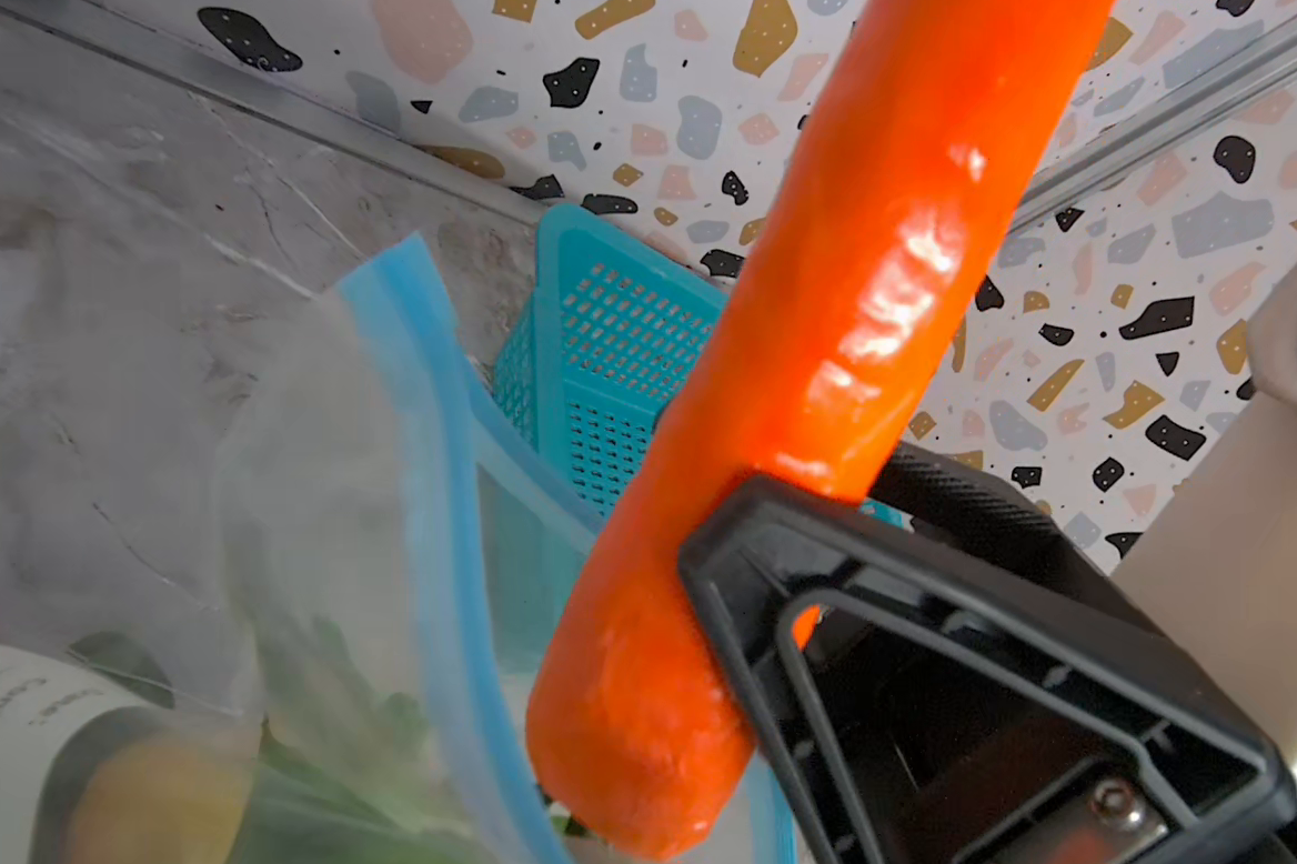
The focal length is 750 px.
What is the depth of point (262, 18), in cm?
40.0
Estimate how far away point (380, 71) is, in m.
0.446
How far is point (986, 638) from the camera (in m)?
0.099
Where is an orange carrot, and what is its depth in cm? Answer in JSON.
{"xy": [982, 21], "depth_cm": 7.6}
